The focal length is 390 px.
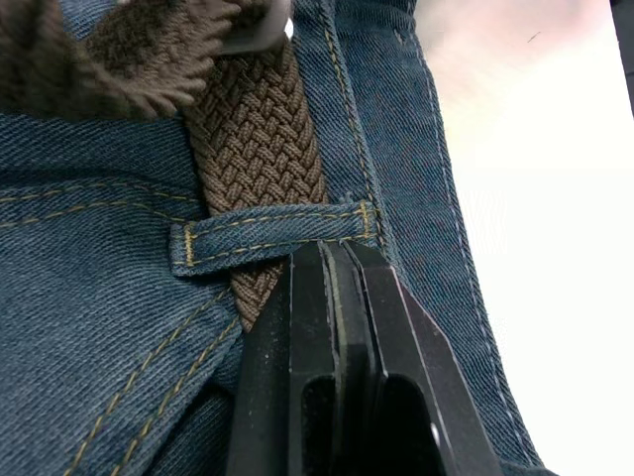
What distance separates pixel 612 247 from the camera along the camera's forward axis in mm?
135

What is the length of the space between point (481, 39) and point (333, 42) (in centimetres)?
7.8

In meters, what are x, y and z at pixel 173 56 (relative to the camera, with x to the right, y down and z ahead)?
(-0.028, -0.035, 0.076)

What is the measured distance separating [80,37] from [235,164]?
4.1 centimetres

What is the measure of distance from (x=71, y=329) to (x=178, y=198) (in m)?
0.037

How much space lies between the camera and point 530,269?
0.119 metres

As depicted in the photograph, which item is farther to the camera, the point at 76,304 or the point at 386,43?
the point at 386,43

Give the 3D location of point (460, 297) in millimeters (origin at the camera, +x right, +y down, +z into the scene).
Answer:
(40, 17, 108)

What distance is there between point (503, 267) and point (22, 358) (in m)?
0.118

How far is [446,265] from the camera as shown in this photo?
0.110 metres

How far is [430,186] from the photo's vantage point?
0.375 ft

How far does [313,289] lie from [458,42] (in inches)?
4.91

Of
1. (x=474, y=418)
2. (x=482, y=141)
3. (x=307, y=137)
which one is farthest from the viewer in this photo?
(x=482, y=141)

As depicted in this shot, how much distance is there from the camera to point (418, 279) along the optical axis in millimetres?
106

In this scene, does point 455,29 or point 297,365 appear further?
point 455,29

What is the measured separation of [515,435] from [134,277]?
0.099m

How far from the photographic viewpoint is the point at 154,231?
8.8 cm

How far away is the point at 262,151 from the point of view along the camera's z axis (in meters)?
0.097

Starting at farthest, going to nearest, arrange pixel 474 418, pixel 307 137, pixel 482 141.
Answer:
pixel 482 141, pixel 307 137, pixel 474 418

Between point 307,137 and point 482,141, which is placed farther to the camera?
point 482,141

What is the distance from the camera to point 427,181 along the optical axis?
0.376ft

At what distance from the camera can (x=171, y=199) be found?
9.2 cm

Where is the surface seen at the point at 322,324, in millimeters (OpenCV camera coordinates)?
(1, 14, 61)
